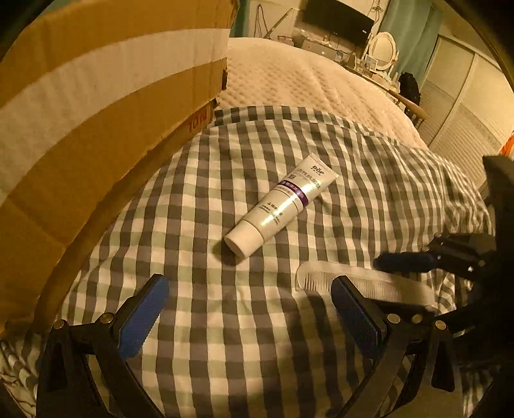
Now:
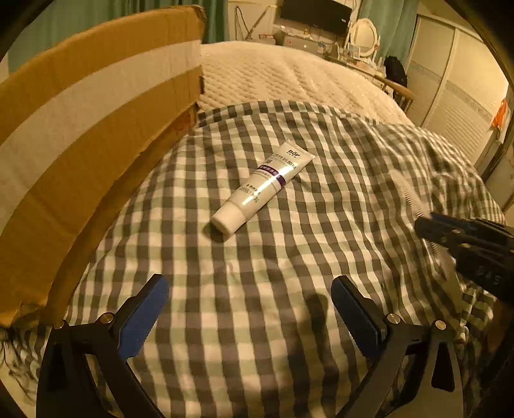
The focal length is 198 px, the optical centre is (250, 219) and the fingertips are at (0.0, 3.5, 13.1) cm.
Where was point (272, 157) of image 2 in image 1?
[296, 172]
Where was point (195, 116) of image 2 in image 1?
[211, 113]
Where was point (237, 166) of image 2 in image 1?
[257, 177]
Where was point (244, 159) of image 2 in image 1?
[265, 170]
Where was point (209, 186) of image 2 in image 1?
[224, 198]
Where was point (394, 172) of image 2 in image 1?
[413, 201]
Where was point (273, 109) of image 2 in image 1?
[297, 116]
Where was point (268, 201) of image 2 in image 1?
[288, 223]
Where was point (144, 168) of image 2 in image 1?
[150, 168]
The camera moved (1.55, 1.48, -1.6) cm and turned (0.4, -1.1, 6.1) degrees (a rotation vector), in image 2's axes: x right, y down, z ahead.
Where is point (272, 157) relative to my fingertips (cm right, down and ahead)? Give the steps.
Same point in image 1: (296, 172)
Lens distortion: small
Corrected for the turn = (296, 172) rotated by (-0.4, 1.1, -6.1) degrees = (295, 168)
Disparity in x = 295 - 272 = 23 px
Pixels from centre = 295 - 250 = 45 px
Depth = (focal length · move right - pixels from centre · move ahead) / disparity = (198 · 1.55 - 45 · (-1.6)) / 23 = (306.9 - (-72)) / 23 = 378.9 / 23 = 16.5 cm
Right of the camera = (x - centre x) · depth / focal length = (272 - 250) · 16.5 / 198 = 1.8 cm
Down from the camera = (y - centre y) · depth / focal length = (157 - 219) · 16.5 / 198 = -5.2 cm
Offset = (right, down, depth) - fingertips = (1.8, -5.2, 16.5) - (0.0, 3.5, 13.1) = (1.8, -8.7, 3.4) cm
Would closing now pinch that exact spot? no
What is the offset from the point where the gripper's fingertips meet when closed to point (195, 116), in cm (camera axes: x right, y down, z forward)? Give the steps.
Same point in image 1: (211, 113)
Lens distortion: too large to triangulate
Estimated depth ≈ 20.8 cm
Right of the camera ≈ -6.6 cm
Down from the camera ≈ -12.3 cm
Offset = (right, down, depth) - fingertips = (-6.6, -12.3, 20.8) - (0.0, 3.5, 13.1) = (-6.6, -15.8, 7.7) cm
Would closing now pinch that exact spot? no
